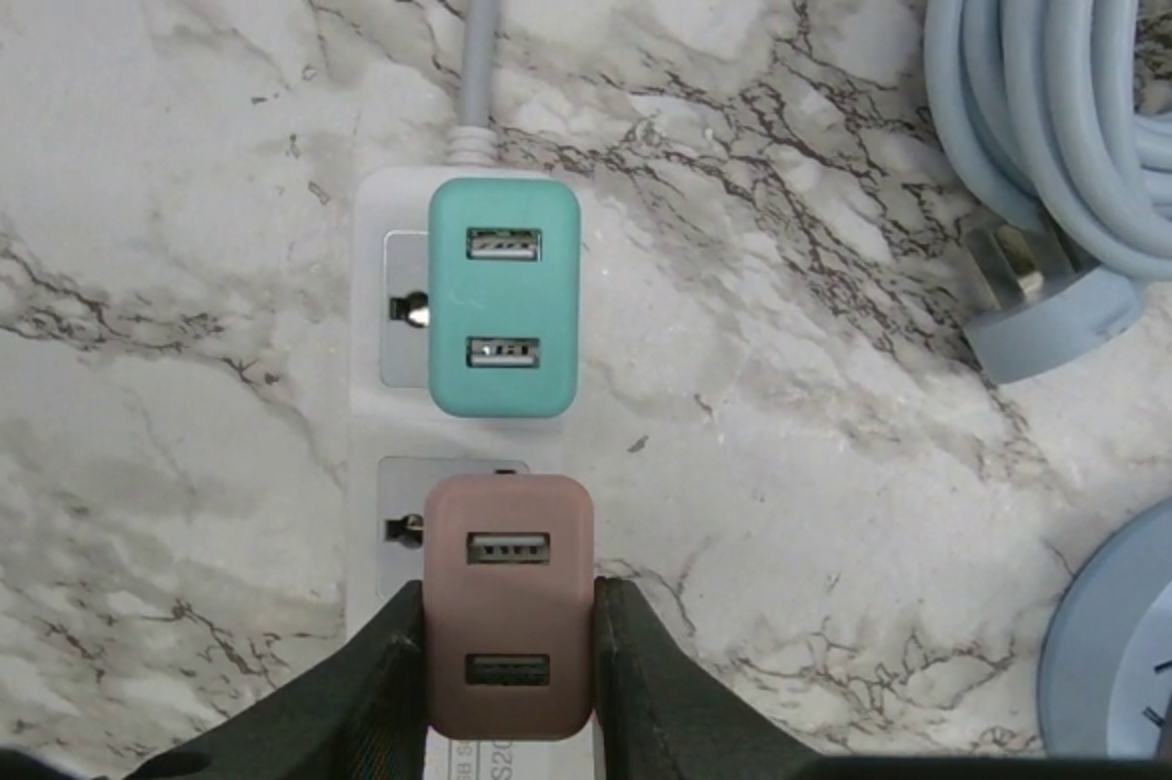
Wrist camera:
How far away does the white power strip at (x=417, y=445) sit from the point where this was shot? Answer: Approx. 197 mm
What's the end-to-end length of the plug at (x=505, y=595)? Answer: Approx. 41 mm
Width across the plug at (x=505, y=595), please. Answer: Approx. 26 mm
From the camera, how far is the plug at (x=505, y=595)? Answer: Approx. 132 mm
